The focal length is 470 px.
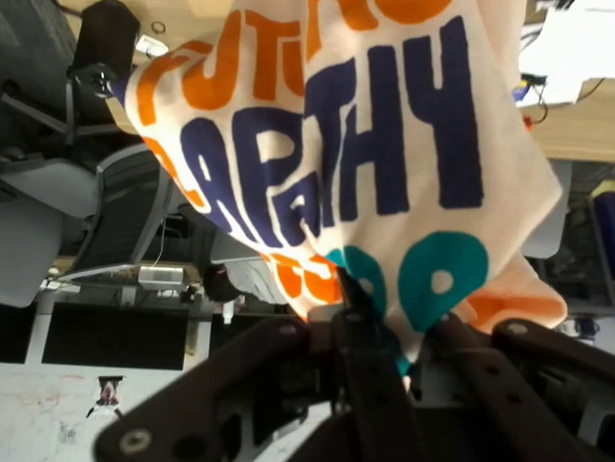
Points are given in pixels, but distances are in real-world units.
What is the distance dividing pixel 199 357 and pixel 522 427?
321.3 centimetres

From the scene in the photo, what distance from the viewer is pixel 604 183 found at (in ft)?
10.523

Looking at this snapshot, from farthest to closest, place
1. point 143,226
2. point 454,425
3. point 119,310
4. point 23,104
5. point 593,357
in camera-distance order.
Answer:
point 119,310
point 23,104
point 143,226
point 593,357
point 454,425

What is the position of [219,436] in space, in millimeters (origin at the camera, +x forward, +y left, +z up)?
(88, 17, -39)

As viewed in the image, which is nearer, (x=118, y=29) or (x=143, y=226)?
(x=118, y=29)

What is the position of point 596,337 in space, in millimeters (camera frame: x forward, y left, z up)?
(3396, -2022, -745)

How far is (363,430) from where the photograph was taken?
79mm

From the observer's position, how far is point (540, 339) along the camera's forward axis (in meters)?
0.119

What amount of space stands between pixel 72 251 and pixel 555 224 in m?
2.612

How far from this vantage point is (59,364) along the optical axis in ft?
9.703

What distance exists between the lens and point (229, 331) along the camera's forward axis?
3079 mm

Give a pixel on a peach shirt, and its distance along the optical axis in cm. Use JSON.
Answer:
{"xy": [379, 140], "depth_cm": 13.4}

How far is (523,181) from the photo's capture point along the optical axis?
0.410 feet

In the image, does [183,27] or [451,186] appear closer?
[451,186]

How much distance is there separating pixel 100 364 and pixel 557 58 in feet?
9.690

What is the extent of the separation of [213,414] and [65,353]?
11.045 ft

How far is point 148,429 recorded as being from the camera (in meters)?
0.085

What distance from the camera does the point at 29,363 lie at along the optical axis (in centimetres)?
309.1
